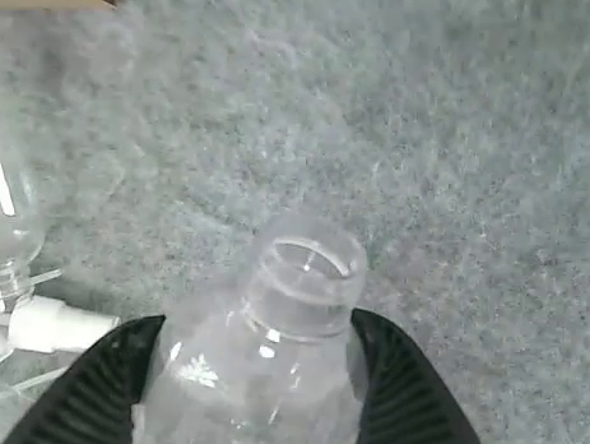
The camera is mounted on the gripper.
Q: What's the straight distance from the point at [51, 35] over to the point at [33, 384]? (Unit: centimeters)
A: 15.2 cm or so.
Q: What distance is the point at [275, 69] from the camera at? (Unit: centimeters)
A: Roughly 22.9 cm.
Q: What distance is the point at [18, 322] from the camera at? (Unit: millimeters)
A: I'd say 235 mm.
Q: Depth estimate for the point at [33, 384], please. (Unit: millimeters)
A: Estimated at 256 mm.
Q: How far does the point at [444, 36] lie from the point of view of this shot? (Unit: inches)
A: It's roughly 9.0 in from the lens.
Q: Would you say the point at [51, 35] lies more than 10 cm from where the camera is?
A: yep
